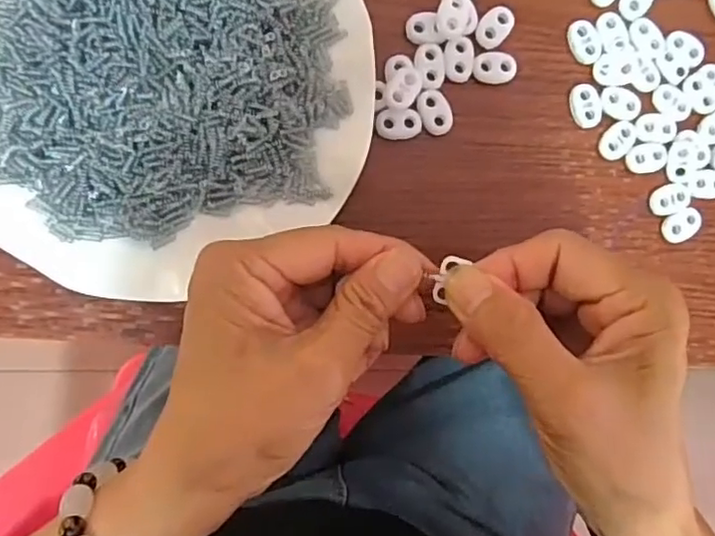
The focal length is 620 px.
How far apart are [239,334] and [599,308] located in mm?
126

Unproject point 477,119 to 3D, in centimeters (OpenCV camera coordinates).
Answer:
(6.2, -7.6, 31.3)

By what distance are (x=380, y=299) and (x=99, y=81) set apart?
0.542 feet

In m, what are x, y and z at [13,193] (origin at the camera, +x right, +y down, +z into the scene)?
(-0.145, -0.032, 0.280)

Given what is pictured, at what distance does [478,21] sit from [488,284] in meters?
0.16

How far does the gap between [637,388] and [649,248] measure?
14.6 cm

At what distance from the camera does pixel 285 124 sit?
0.946 ft

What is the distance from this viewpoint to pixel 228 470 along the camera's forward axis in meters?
0.21

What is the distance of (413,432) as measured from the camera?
0.46 meters

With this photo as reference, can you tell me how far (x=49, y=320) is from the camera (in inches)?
11.98

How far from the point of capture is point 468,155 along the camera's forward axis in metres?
0.32

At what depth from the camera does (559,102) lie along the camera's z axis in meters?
0.32

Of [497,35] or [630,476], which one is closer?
[630,476]

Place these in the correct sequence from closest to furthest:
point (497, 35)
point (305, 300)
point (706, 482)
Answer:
1. point (305, 300)
2. point (497, 35)
3. point (706, 482)

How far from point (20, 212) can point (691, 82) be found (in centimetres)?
33.3

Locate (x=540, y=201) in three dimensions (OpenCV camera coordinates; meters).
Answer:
(0.097, -0.035, 0.320)

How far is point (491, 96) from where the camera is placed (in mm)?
314

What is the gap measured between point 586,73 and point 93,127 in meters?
0.24

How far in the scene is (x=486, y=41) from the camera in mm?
311

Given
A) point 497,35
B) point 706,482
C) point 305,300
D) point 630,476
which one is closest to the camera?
point 630,476

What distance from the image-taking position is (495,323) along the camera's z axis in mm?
212

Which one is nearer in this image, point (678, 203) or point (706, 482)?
point (678, 203)

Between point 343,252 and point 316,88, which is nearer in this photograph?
point 343,252
